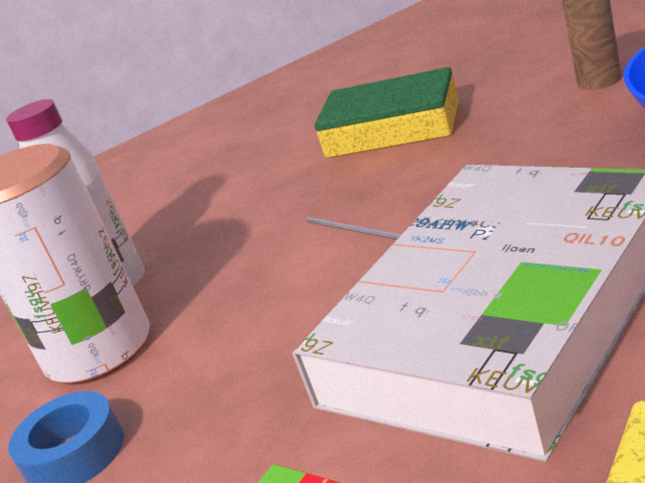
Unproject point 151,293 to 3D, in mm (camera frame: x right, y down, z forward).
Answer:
(-108, 33, 600)

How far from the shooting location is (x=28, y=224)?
0.482m

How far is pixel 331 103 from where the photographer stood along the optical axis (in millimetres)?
709

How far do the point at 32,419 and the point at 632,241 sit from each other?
306 mm

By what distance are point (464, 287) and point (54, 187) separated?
213 mm

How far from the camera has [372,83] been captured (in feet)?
2.362

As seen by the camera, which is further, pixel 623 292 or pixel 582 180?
pixel 582 180

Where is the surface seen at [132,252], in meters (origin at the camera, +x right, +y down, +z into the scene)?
(-0.123, 0.007, 0.617)

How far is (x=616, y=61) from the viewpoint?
65.8 cm

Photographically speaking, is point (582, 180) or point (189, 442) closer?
point (189, 442)

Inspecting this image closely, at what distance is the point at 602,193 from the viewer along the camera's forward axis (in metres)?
0.475

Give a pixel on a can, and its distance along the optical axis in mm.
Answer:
(52, 263), 493 mm

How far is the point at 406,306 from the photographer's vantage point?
0.441 metres

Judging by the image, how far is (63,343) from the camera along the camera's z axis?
0.515 meters

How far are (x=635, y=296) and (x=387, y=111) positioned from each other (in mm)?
268

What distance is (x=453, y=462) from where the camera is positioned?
0.394m

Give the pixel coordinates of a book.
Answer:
(495,305)

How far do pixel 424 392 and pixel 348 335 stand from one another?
0.163ft
